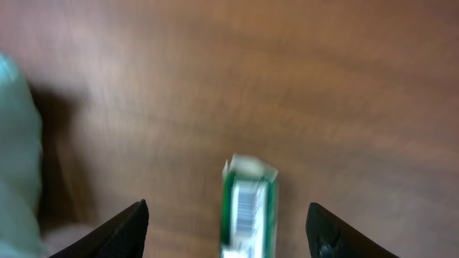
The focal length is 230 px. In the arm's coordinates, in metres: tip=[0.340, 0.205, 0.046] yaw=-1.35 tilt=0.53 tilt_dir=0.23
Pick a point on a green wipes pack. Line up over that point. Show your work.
Green wipes pack: pixel (255, 228)
Spot straight below the gripper: (227, 193)
Gap right in the image ~ 0.016 m
Gap up in the image ~ -0.018 m
Image right, in the arm's axes = (cos(yaw), sin(yaw)) = (cos(-1.35), sin(-1.35)) = (0.219, -0.976)
Image up, in the arm's axes = (-sin(yaw), cos(yaw)) = (0.976, 0.219)
Move = gap right * image right + gap up * image up = 0.016 * (0.219, -0.976) + (-0.018) * (0.976, 0.219) = (-0.014, -0.020) m
Goal = tip + move = (0.340, 0.205) + (-0.014, -0.020) = (0.326, 0.185) m
Distance to move = sqrt((-0.014)**2 + (-0.020)**2) = 0.024 m
Already lined up (within 0.02 m)? 0.024 >= 0.02, so no
